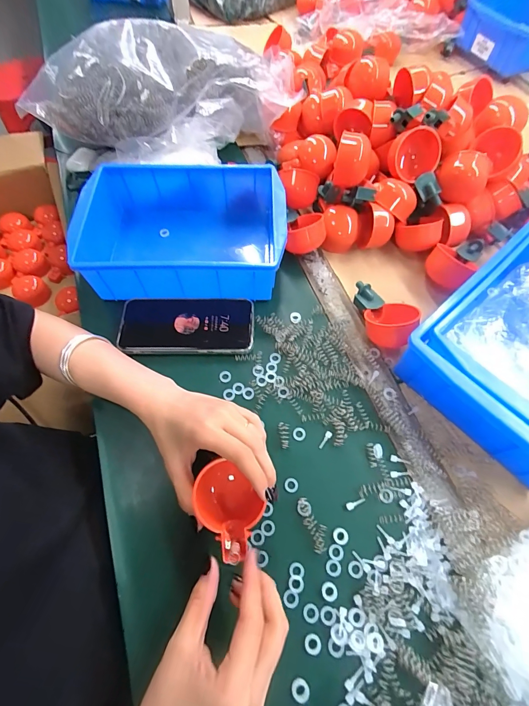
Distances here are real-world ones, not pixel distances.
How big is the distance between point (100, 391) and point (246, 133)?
478 mm

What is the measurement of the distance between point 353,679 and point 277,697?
64mm

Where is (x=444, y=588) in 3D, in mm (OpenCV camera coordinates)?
(164, 215, 309)

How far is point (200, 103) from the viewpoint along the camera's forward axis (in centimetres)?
44.4

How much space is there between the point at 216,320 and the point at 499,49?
85.2 centimetres

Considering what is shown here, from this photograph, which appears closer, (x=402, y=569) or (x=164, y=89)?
(x=402, y=569)

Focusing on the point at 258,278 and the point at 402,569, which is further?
the point at 258,278

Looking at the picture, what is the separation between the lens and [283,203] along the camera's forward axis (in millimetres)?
423

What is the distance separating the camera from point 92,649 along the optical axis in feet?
0.918

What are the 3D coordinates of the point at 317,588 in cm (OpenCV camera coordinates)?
(4.8, 21.7, 31.2)

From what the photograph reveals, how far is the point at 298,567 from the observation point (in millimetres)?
319

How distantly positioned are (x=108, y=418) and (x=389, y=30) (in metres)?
0.928

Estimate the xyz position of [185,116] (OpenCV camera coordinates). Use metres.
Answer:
(-0.111, -0.333, 0.476)

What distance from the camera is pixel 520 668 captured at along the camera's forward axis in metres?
0.275

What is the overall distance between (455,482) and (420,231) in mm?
317

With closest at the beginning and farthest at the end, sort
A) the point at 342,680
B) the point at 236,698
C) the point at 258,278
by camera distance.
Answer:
1. the point at 236,698
2. the point at 342,680
3. the point at 258,278

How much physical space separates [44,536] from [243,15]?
1.082 m

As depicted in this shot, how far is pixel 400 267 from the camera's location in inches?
19.37

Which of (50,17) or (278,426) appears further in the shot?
(50,17)

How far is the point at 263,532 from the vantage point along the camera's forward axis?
1.089ft

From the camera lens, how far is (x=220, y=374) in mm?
402

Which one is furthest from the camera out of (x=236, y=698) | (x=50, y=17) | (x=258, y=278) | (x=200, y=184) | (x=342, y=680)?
(x=50, y=17)

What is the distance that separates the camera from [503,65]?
740mm
